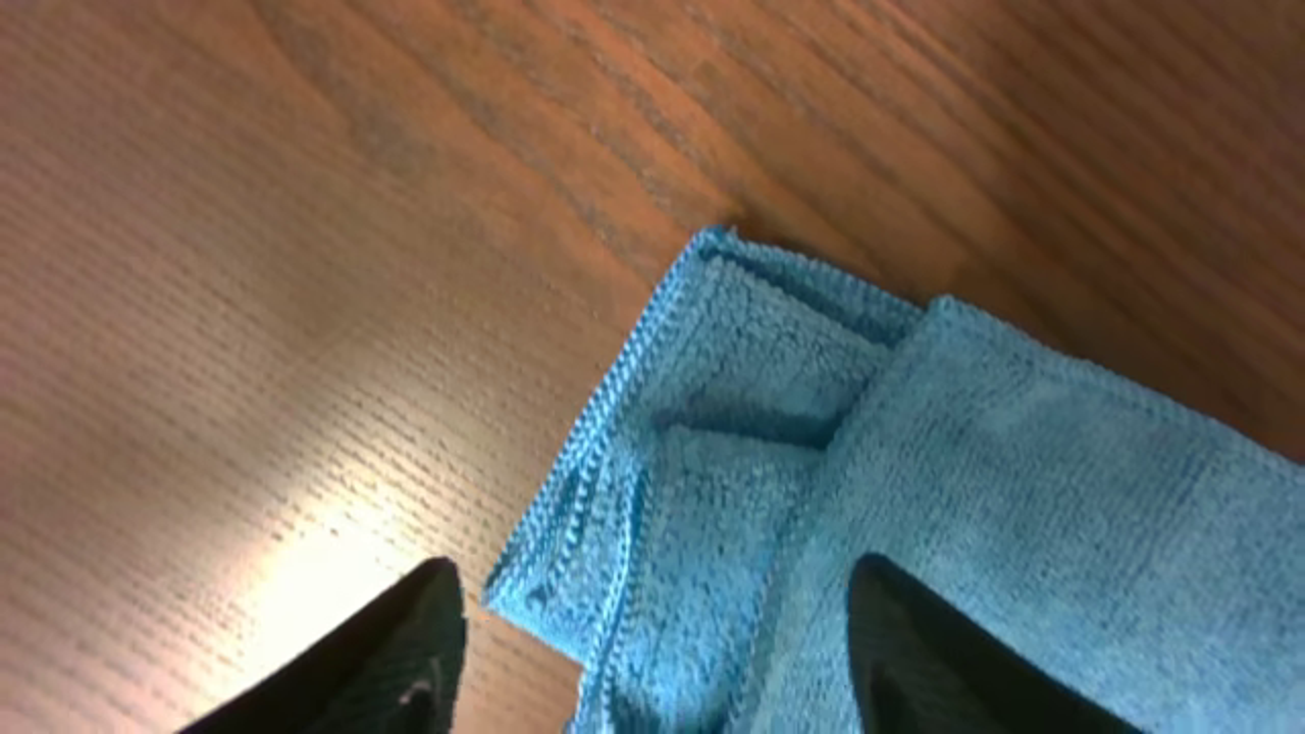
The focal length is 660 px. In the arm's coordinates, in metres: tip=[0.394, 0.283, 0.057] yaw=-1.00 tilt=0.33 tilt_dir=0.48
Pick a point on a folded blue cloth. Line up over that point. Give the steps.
Folded blue cloth: pixel (959, 508)
Going straight down, the gripper lands at: (640, 512)
Error right in the picture ≈ 0.067 m
Error up in the picture ≈ -0.001 m
Picture right, in the arm's axes = (cos(yaw), sin(yaw)) = (cos(-1.00), sin(-1.00)) = (0.540, -0.841)
Picture up, in the arm's axes = (-sin(yaw), cos(yaw)) = (0.841, 0.540)
Move = error right * picture right + error up * picture up = 0.067 * (0.540, -0.841) + (-0.001) * (0.841, 0.540) = (0.035, -0.057) m
New position = tip + move = (0.394, 0.283) + (0.035, -0.057) = (0.429, 0.226) m
Length of the move = sqrt(0.035^2 + (-0.057)^2) = 0.067 m
Already lined up (within 0.02 m)? 0.067 >= 0.02, so no
